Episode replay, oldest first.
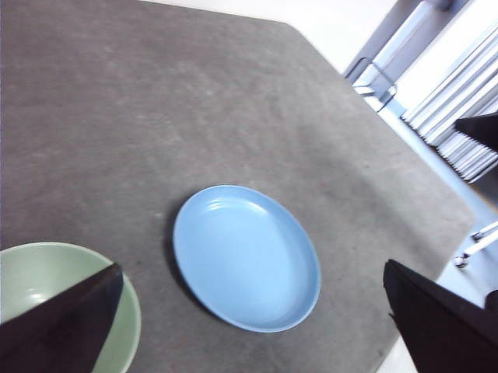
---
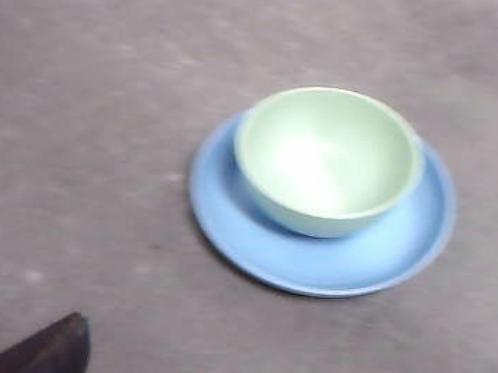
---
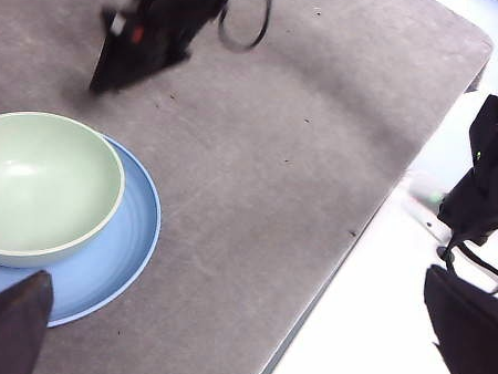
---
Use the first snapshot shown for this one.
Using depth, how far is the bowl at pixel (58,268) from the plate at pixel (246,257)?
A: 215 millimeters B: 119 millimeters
A
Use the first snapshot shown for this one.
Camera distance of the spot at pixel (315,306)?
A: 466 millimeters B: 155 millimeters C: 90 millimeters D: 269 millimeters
A
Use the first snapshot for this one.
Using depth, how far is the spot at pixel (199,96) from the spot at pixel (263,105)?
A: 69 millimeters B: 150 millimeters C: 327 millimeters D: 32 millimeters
B
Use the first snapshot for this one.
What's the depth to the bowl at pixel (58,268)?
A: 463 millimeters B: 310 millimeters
B
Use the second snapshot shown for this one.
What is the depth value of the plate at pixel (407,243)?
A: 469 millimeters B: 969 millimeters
A
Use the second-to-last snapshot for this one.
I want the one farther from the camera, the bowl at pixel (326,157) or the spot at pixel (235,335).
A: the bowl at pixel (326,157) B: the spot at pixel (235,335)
A
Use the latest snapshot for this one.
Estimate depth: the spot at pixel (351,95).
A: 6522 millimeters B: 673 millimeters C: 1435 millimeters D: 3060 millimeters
B
